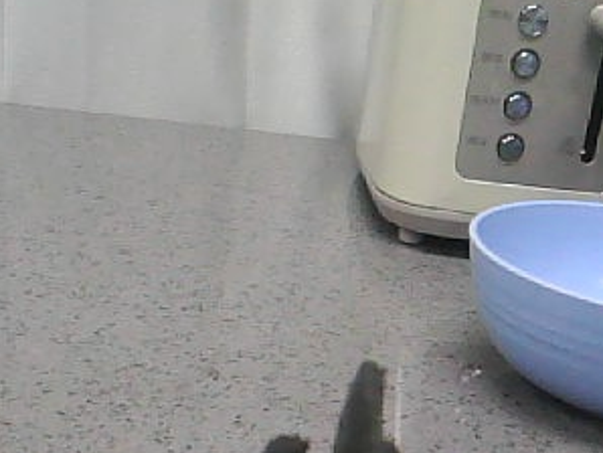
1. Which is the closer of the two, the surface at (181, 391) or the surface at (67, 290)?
surface at (181, 391)
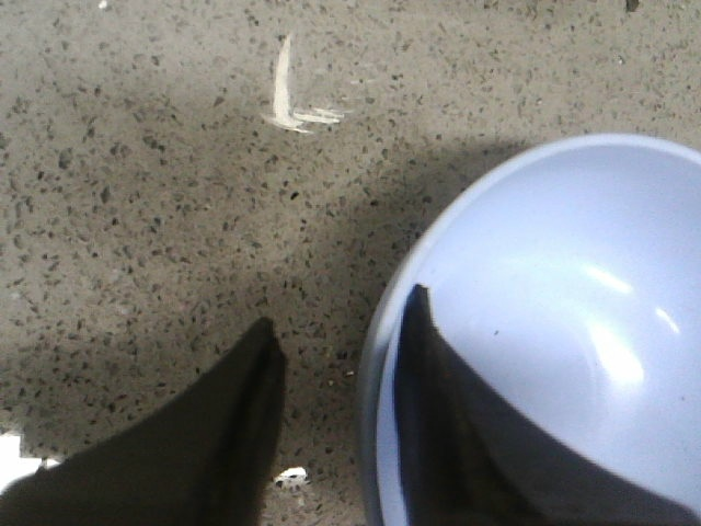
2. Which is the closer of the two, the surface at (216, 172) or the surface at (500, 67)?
surface at (216, 172)
